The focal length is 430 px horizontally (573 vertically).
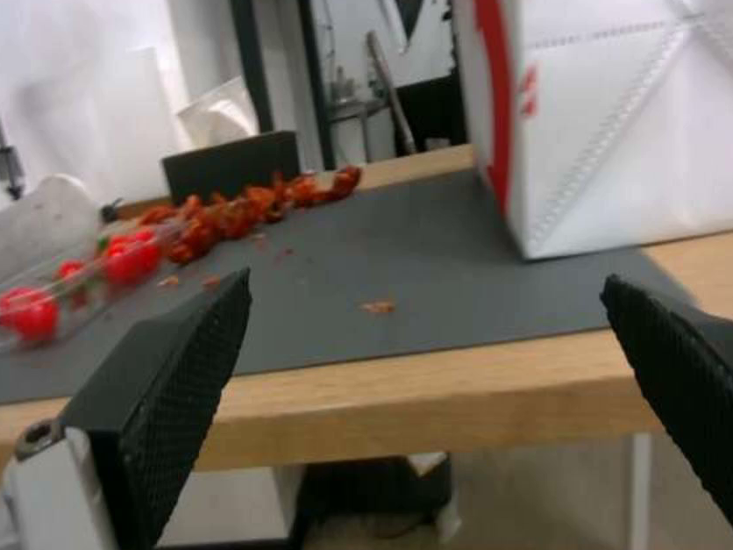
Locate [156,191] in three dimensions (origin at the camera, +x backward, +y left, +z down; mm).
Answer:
(-892, 431, -129)

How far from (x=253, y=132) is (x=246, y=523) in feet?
2.60

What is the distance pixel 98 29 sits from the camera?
873 mm

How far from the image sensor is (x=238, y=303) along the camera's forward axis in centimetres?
11.4

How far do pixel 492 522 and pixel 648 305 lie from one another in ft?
3.77

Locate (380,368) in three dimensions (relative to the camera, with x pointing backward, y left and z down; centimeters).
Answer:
(-19.9, -0.7, 3.3)

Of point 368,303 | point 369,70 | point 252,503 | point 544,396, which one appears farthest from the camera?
point 369,70

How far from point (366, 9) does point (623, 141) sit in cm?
268.5

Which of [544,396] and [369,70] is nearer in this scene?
[544,396]

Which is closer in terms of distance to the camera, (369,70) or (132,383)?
(132,383)

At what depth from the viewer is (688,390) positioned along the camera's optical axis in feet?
0.27

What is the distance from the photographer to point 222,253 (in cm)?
45.6

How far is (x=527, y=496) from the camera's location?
1138 mm

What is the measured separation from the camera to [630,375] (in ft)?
0.50

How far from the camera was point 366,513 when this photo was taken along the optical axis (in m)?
1.21

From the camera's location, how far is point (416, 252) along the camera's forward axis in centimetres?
32.5

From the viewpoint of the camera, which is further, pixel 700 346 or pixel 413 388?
pixel 413 388

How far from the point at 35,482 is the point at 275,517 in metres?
1.18

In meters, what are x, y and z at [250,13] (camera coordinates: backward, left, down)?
(-0.956, 0.260, -0.440)

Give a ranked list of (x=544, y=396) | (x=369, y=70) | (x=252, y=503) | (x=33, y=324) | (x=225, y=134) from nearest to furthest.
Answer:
1. (x=544, y=396)
2. (x=33, y=324)
3. (x=225, y=134)
4. (x=252, y=503)
5. (x=369, y=70)

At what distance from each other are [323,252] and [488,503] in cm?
98.6

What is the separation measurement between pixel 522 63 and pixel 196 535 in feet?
4.19

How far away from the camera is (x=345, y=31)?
2685 mm
